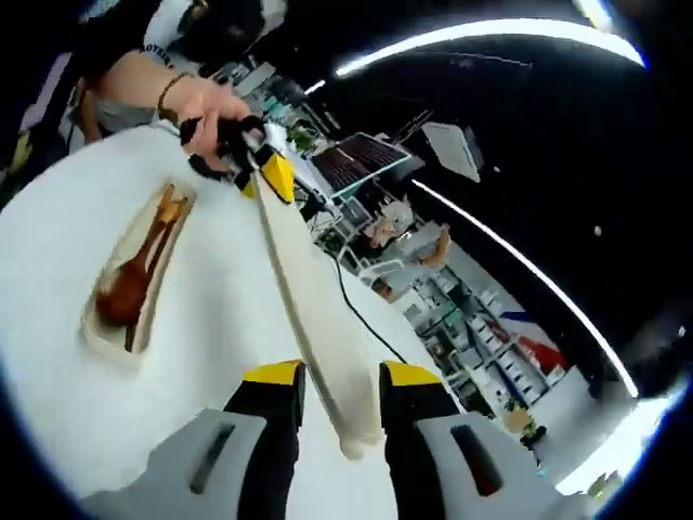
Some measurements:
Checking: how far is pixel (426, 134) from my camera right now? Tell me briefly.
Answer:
Approximately 2.90 m.
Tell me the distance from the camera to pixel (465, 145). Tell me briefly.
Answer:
2.25 m from the camera.
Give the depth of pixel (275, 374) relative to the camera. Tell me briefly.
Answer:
About 0.09 m.
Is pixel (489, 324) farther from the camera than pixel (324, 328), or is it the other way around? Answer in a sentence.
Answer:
Pixel (489, 324) is deeper.
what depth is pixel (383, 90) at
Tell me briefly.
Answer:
Looks like 3.05 m.
